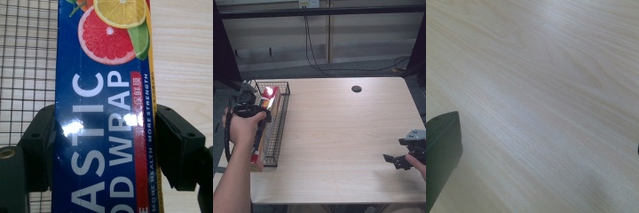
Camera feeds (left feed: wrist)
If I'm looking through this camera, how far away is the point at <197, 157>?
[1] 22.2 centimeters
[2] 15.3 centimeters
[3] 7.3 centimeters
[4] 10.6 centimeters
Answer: 3
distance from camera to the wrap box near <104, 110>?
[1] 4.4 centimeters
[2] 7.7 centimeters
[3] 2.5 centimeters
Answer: 2
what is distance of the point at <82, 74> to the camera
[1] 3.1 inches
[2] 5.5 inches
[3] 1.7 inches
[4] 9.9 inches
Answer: 1
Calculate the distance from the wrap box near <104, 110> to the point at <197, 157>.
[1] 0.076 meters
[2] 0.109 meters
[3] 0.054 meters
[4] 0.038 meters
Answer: 4
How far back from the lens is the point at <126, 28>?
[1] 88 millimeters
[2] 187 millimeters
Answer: 1
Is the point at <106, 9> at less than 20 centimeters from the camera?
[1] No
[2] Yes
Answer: 2
